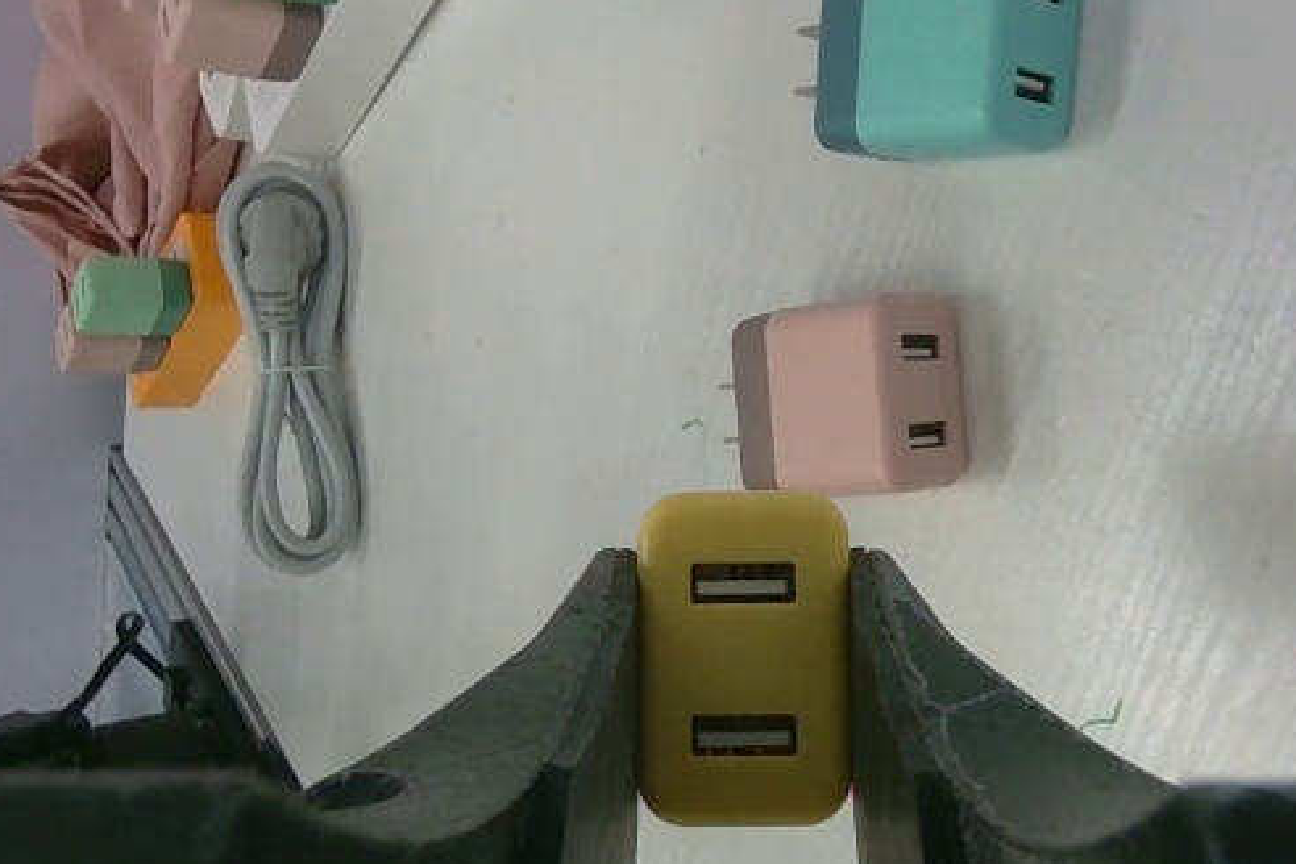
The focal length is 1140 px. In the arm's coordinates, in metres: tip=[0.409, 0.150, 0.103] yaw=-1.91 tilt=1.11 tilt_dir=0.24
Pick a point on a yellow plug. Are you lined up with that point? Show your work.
Yellow plug: at (744, 654)
Going straight down, the gripper lands at: (1122, 516)
Offset right in the image: about 0.012 m (measured parallel to the ground, though from here the point appears left of the landing spot)
Offset up in the image: about -0.007 m
Image right, in the arm's axes = (cos(yaw), sin(yaw)) = (cos(-1.91), sin(-1.91)) = (-0.333, -0.943)
Image up, in the arm's axes = (-sin(yaw), cos(yaw)) = (0.943, -0.333)
Move = offset right * image right + offset up * image up = 0.012 * (-0.333, -0.943) + (-0.007) * (0.943, -0.333) = (-0.011, -0.009) m
Goal = tip + move = (0.409, 0.150) + (-0.011, -0.009) = (0.398, 0.141) m
Length of the move = sqrt((-0.011)^2 + (-0.009)^2) = 0.014 m
Lined up (within 0.02 m)? 0.014 < 0.02, so yes
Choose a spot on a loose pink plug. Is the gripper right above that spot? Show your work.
Loose pink plug: at (846, 399)
Going straight down, the gripper lands at: (1122, 516)
Offset right in the image: about -0.046 m
Offset up in the image: about 0.022 m
Image right, in the arm's axes = (cos(yaw), sin(yaw)) = (cos(-1.91), sin(-1.91)) = (-0.333, -0.943)
Image up, in the arm's axes = (-sin(yaw), cos(yaw)) = (0.943, -0.333)
Move = offset right * image right + offset up * image up = -0.046 * (-0.333, -0.943) + 0.022 * (0.943, -0.333) = (0.036, 0.036) m
Goal = tip + move = (0.409, 0.150) + (0.036, 0.036) = (0.445, 0.186) m
Length of the move = sqrt(0.036^2 + 0.036^2) = 0.051 m
Lined up (within 0.02 m)? 0.051 >= 0.02, so no
